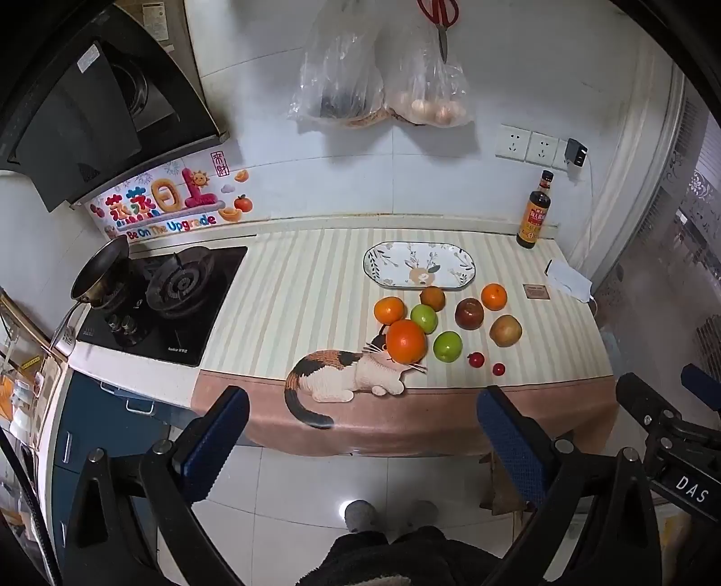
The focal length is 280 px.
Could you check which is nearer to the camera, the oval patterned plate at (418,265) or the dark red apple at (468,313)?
The closer one is the dark red apple.
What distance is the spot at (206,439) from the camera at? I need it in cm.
Approximately 7.6 cm.
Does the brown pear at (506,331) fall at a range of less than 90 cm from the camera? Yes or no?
yes
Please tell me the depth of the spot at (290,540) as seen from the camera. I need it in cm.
Looks like 86.4 cm.
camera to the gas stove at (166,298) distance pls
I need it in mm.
I'd say 660 mm.
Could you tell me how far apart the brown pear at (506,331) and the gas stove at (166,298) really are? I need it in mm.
About 880 mm apart.
